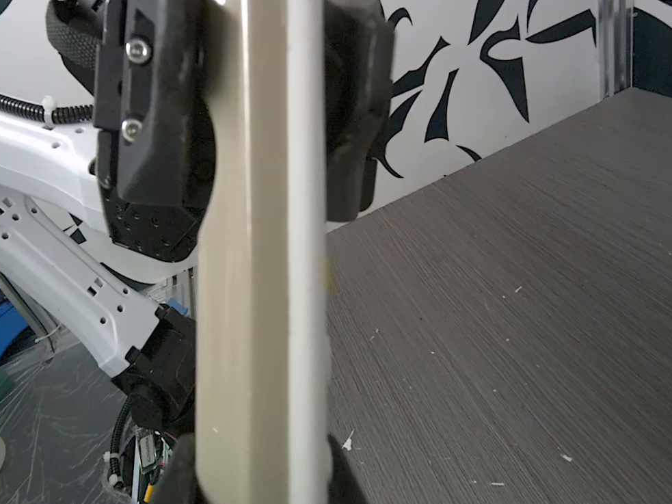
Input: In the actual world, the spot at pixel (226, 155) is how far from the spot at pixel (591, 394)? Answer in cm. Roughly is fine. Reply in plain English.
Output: The spot at pixel (591, 394) lies at a distance from the spot at pixel (226, 155) of about 47 cm.
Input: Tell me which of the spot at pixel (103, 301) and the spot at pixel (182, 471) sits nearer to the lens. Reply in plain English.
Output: In the depth comparison of the spot at pixel (103, 301) and the spot at pixel (182, 471), the closer one is the spot at pixel (182, 471).
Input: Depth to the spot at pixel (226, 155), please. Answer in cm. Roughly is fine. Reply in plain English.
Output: The photo places the spot at pixel (226, 155) at a depth of 7 cm.
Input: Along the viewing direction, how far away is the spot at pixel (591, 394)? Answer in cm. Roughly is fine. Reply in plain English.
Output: The spot at pixel (591, 394) has a depth from the camera of 45 cm.
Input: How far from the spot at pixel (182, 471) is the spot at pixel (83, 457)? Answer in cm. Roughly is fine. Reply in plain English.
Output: The 3D distance between the spot at pixel (83, 457) and the spot at pixel (182, 471) comes to 57 cm.
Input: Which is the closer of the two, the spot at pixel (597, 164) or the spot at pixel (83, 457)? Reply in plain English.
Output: Of the spot at pixel (597, 164) and the spot at pixel (83, 457), the lower depth value goes to the spot at pixel (83, 457).
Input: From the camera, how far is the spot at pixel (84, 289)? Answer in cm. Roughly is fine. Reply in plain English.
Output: The spot at pixel (84, 289) sits 38 cm from the camera.
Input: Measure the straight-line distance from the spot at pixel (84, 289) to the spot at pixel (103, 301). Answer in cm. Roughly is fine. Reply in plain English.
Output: The distance from the spot at pixel (84, 289) to the spot at pixel (103, 301) is 2 cm.
